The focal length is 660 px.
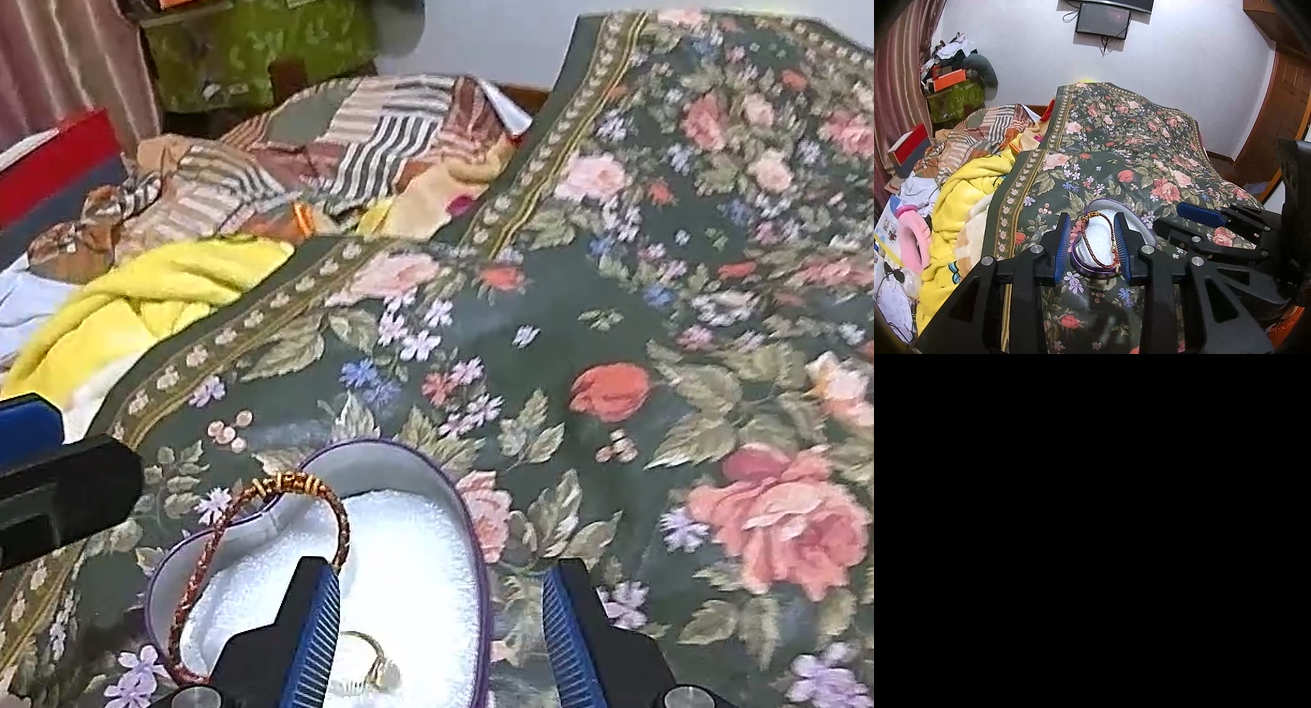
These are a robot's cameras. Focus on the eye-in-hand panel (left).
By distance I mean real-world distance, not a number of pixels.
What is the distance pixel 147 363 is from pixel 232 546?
0.146 metres

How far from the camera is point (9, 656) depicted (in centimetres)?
21.3

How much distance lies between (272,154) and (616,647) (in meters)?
0.986

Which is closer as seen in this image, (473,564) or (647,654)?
(647,654)

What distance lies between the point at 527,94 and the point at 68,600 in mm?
898

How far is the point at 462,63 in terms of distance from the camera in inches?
62.78

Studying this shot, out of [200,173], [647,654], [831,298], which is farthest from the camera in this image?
[200,173]

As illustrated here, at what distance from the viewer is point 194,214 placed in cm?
73.9

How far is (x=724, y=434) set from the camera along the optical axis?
0.209 metres

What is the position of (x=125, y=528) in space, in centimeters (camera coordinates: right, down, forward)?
(-11.7, 6.3, 22.1)

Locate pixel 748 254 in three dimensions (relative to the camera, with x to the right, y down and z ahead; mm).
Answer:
(232, -79, 454)

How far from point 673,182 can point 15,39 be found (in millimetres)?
1612

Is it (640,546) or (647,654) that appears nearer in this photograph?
(647,654)

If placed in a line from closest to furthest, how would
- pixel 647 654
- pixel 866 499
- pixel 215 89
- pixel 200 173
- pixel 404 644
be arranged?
pixel 647 654
pixel 404 644
pixel 866 499
pixel 200 173
pixel 215 89

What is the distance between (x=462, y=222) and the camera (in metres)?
0.489

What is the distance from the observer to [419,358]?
27.5 centimetres

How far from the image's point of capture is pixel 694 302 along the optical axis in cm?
30.3

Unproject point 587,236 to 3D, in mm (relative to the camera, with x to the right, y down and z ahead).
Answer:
(105, -84, 453)

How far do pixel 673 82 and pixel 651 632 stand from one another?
1.648ft

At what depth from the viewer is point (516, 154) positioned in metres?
0.539

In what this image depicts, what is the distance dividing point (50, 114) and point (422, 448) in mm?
1676

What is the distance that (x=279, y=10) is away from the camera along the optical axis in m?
1.334

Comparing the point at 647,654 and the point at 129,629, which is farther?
the point at 129,629
